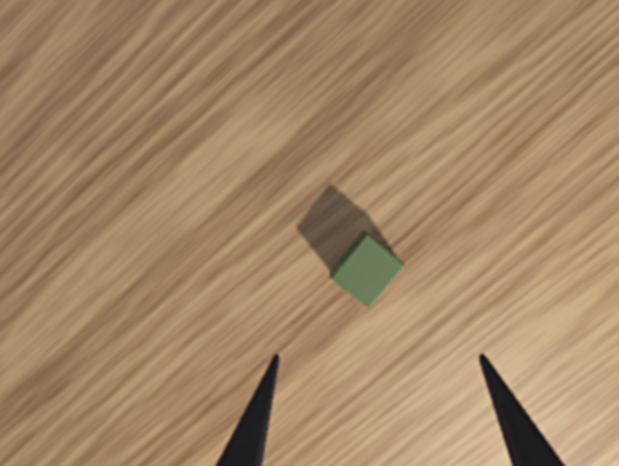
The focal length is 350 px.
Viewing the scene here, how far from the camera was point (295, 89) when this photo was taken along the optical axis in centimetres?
22.7

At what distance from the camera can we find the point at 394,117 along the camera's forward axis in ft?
0.74

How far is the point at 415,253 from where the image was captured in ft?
0.77

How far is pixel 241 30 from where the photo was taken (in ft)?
0.74

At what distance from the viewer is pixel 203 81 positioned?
0.752ft

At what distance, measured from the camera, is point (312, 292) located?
0.24 metres

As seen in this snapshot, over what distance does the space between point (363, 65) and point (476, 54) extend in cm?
7.2

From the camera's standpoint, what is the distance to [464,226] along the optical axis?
23.0cm

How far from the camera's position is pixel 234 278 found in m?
0.24

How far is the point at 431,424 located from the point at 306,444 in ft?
0.31

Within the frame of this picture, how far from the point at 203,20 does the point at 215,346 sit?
0.21 meters

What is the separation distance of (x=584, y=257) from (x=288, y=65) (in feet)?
0.78

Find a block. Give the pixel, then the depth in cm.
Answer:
[365,269], 21.4 cm

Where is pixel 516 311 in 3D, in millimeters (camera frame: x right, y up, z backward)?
(149, -57, -234)

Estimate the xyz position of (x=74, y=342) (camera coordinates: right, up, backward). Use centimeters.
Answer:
(-15.9, -7.6, -25.3)
